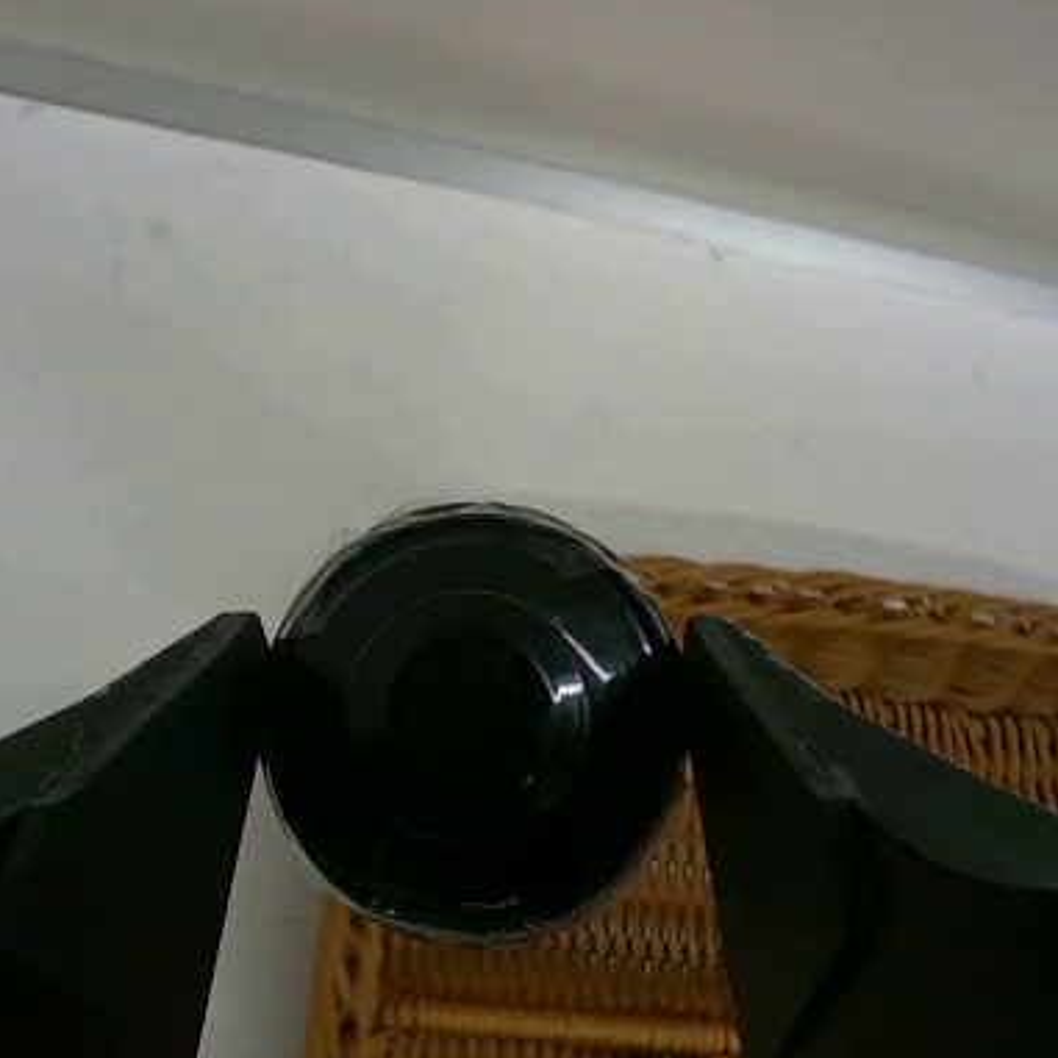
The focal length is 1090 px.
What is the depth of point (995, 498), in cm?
41.8
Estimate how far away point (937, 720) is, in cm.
37.3
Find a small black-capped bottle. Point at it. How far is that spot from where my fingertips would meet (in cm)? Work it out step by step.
Where the fingertips would meet: pixel (472, 641), depth: about 14.9 cm
Small black-capped bottle: pixel (473, 731), depth: about 13.8 cm
Ahead = object depth - fingertip depth = 13.8 - 14.9 = -1.1 cm
Right of the fingertips: about 0.0 cm
Down from the fingertips: about 1.0 cm
Straight-line distance = sqrt(ahead^2 + right^2 + down^2) = sqrt((-1.1)^2 + 0.0^2 + 1.0^2) = 1.5 cm
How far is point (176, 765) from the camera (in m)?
0.110
